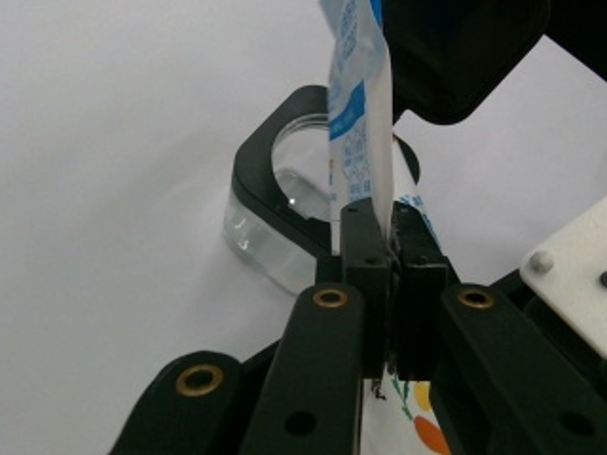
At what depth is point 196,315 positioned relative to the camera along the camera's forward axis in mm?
226

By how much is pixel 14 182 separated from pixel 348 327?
23.4cm

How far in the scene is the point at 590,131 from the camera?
0.367m

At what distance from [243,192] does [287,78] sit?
0.528ft

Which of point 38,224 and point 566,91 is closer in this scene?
point 38,224

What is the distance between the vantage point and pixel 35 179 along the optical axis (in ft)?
0.769

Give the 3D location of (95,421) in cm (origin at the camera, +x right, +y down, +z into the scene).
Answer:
(-9.6, 9.1, 19.9)

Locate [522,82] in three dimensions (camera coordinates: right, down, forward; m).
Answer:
(0.205, -0.136, 0.369)

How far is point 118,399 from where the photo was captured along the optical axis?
204 millimetres

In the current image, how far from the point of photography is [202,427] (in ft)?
0.170

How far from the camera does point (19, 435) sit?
19.1cm

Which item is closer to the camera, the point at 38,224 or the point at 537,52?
the point at 38,224

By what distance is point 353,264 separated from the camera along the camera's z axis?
0.269 ft

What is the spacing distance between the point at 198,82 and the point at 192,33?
0.043m

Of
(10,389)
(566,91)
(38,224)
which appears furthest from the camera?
(566,91)

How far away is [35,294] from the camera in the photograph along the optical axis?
213 millimetres

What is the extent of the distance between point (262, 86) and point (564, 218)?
259mm
